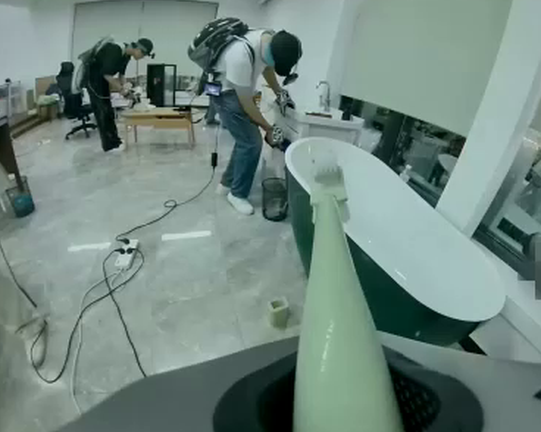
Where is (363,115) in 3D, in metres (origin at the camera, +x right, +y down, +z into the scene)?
(0.946, -1.106, 2.108)

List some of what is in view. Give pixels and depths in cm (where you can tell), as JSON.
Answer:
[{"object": "white bathtub", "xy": [388, 234], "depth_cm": 117.8}, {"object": "handle", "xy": [343, 353]}]

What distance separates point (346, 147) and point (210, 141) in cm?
224.9

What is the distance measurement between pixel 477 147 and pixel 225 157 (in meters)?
2.46

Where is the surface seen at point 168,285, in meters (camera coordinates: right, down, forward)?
(-0.571, 0.373, 1.222)

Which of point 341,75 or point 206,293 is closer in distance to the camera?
point 206,293

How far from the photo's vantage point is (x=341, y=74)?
1876 mm

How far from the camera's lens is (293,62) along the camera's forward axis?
1.08 metres

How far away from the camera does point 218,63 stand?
1.29m

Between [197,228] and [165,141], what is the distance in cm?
201.4

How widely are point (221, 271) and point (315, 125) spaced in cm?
109.5

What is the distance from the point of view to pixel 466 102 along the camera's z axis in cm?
81.8

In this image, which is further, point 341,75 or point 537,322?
point 341,75

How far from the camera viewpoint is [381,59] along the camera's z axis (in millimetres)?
1376

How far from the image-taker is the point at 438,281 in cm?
85.9

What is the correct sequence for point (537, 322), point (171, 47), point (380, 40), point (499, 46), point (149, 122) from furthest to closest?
point (171, 47) → point (149, 122) → point (380, 40) → point (499, 46) → point (537, 322)

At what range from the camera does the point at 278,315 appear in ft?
3.32

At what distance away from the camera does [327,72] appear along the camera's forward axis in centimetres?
187.7
